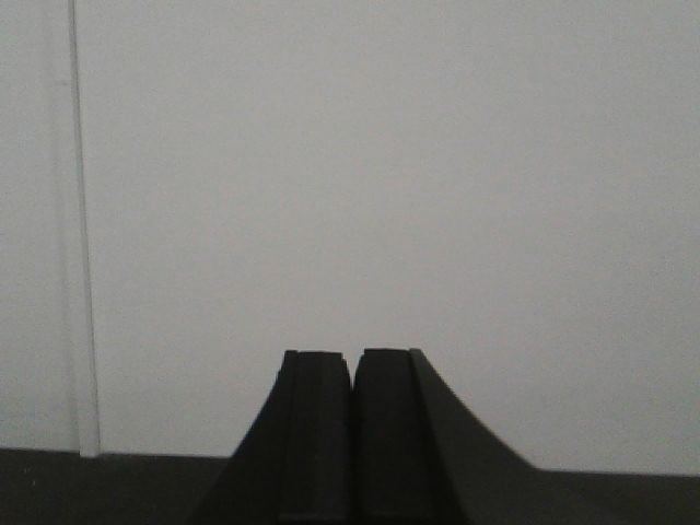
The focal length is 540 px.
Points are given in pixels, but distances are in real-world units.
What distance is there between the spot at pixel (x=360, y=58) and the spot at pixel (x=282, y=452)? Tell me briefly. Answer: Around 28.0 inches.
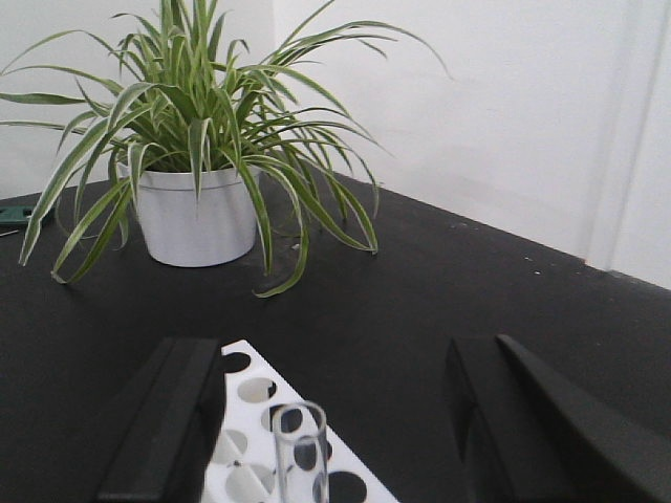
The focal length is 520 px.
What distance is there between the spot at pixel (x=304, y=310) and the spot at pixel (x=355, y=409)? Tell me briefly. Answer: Around 6.2 inches.
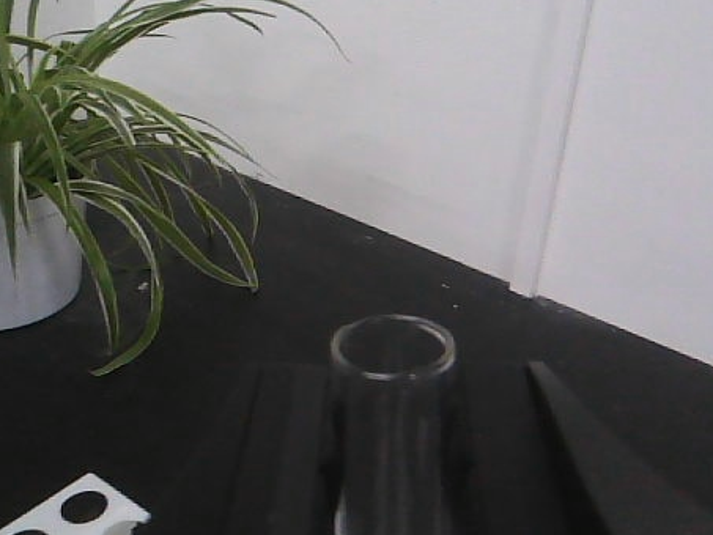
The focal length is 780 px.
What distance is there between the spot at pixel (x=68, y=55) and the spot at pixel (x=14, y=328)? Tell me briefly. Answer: Around 9.6 inches.
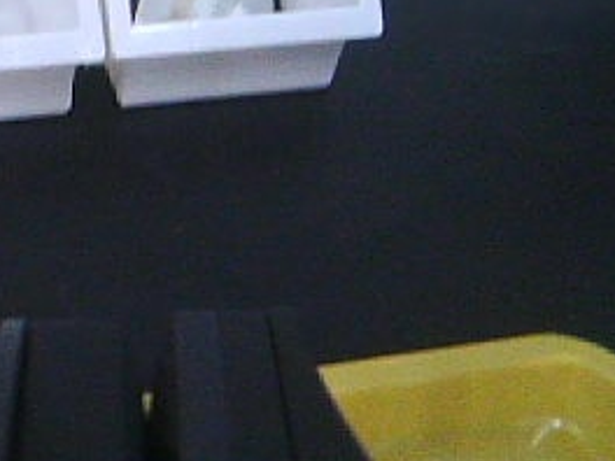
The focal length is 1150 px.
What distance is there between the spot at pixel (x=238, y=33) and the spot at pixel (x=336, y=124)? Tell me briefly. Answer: Around 3.5 inches.
